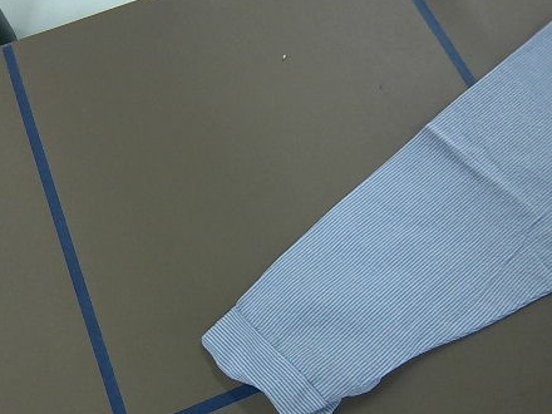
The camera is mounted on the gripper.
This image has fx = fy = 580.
farther from camera (the surface at (x=62, y=136) vs the surface at (x=186, y=412)) ... surface at (x=62, y=136)
point-to-point distance the surface at (x=144, y=251)–the surface at (x=306, y=304) (centimetres) ... 15
estimated depth of the surface at (x=144, y=251) (centimetres) ... 50
camera depth of the surface at (x=228, y=256) (centimetres) ... 50
the surface at (x=306, y=304) observed depth (centimetres) ... 48
